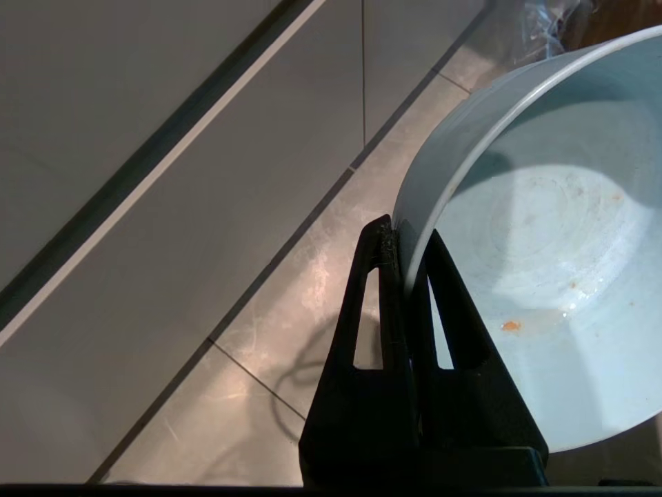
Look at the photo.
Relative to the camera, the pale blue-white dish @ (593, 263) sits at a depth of 19.6 centimetres.
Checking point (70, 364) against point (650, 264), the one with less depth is point (650, 264).
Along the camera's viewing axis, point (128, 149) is 27.3 centimetres out.
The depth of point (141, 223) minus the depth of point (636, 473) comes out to -27.4 centimetres.
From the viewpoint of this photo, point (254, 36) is 31.6 centimetres away.
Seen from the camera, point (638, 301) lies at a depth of 18.7 centimetres.
